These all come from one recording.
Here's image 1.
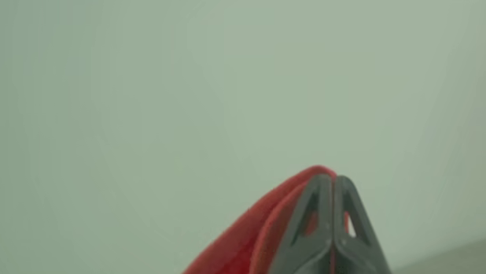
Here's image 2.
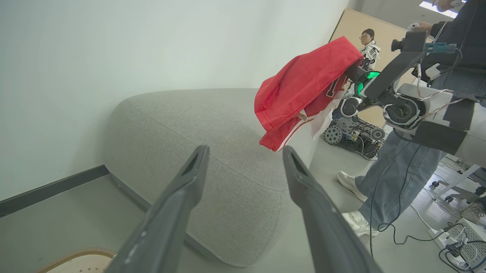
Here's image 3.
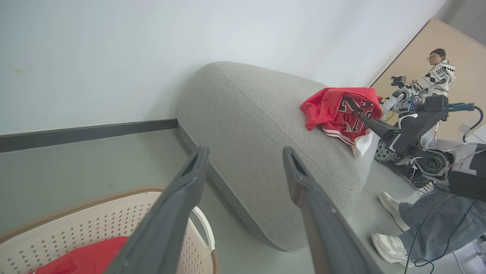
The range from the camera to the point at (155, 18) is 40.2 centimeters.
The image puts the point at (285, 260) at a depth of 56.9 centimeters.
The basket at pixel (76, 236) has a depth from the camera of 29.6 centimeters.
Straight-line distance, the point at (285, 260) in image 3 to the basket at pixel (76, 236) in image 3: 53.6 centimeters.
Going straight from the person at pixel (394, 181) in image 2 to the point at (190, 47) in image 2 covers 99.1 centimeters.
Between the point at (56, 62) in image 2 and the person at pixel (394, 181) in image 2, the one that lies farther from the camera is the person at pixel (394, 181) in image 2.
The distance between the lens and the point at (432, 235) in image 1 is 89.8 centimeters.
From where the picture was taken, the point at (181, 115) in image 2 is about 47.4 centimeters away.
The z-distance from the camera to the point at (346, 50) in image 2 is 29.7 centimeters.
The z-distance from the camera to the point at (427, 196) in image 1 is 86.3 centimeters.
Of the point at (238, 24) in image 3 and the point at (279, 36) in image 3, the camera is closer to the point at (238, 24) in image 3.
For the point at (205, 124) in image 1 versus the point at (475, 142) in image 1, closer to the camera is the point at (205, 124) in image 1.
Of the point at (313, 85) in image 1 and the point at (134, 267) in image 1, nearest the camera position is the point at (134, 267) in image 1.
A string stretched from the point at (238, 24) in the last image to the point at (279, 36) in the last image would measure 21.8 centimeters.
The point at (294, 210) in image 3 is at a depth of 39.8 centimeters.
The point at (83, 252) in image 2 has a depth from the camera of 31.7 centimeters.
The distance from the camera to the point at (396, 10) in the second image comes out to 306.0 centimeters.
